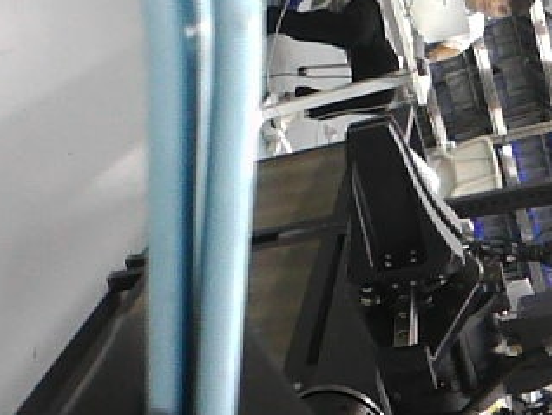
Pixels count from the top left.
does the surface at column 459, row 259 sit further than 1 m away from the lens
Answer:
nope
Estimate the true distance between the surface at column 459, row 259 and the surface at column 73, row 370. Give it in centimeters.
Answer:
153.1 cm
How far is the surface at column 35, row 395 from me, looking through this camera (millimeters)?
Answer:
1730 mm
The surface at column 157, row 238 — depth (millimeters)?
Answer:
84 mm
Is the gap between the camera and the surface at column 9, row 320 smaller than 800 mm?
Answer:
nope
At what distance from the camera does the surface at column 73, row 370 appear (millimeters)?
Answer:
1824 mm
